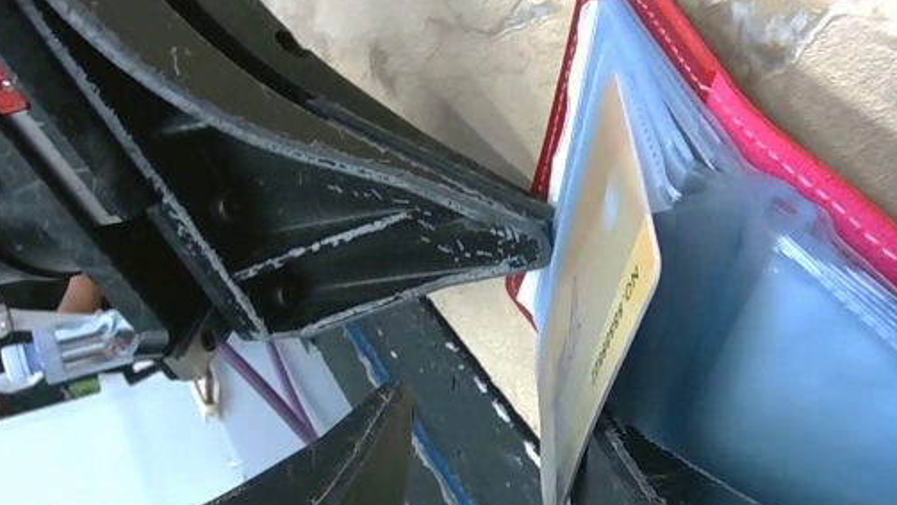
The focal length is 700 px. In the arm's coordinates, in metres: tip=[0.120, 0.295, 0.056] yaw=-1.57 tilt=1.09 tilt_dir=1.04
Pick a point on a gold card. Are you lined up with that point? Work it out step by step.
Gold card: pixel (605, 261)
Going straight down, the gripper lands at: (638, 348)
Error right in the picture ≈ 0.031 m, ignoring height (the point only appears left of the landing spot because of the viewpoint)
Error up in the picture ≈ 0.039 m
Picture right, in the arm's axes = (cos(yaw), sin(yaw)) = (cos(-1.57), sin(-1.57)) = (0.001, -1.000)
Picture up, in the arm's axes = (-sin(yaw), cos(yaw)) = (1.000, 0.001)
Move = error right × picture right + error up × picture up = 0.031 × (0.001, -1.000) + 0.039 × (1.000, 0.001) = (0.039, -0.031) m
Target = tip + move = (0.120, 0.295) + (0.039, -0.031) = (0.159, 0.264) m
Length of the move = √(0.039² + (-0.031)²) = 0.050 m
Lined up (within 0.02 m)? 0.050 ≥ 0.02, so no
